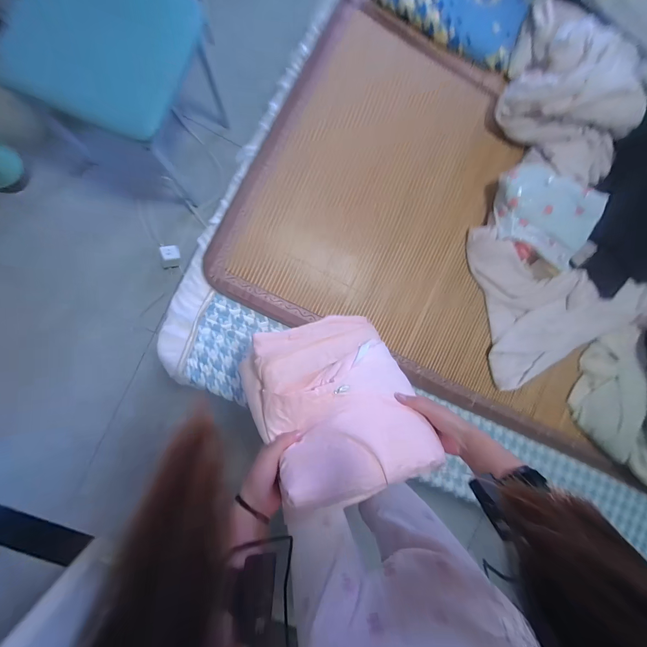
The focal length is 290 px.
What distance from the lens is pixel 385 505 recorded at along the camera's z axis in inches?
25.43

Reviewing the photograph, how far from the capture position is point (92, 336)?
128.0 centimetres

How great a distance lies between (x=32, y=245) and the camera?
3.502 feet

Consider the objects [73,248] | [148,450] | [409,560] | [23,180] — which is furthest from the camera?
[148,450]

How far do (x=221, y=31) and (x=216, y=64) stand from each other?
0.115m

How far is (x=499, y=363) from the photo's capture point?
0.761m

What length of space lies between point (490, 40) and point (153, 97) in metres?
0.873

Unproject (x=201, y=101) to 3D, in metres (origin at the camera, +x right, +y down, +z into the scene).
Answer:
(-0.447, -0.811, 1.051)

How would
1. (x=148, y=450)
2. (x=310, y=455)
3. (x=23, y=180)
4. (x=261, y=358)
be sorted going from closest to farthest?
(x=310, y=455) < (x=261, y=358) < (x=23, y=180) < (x=148, y=450)

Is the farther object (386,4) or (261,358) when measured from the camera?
(386,4)

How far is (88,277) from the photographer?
1201 mm

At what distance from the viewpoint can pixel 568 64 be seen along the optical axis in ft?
2.096

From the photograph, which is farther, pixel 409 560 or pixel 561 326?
pixel 561 326

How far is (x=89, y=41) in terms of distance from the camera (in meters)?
0.668

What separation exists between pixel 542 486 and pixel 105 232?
1535mm

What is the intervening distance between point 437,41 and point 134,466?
1793 mm

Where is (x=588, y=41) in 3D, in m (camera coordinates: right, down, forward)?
(0.579, -0.618, 0.640)

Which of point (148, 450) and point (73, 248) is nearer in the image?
point (73, 248)

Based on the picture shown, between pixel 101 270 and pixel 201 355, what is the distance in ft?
3.019

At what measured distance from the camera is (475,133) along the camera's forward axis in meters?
0.719

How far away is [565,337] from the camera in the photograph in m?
0.794

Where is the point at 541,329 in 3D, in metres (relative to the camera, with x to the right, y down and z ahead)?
(0.574, 0.017, 0.769)

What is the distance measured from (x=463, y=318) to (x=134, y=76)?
1.053 m
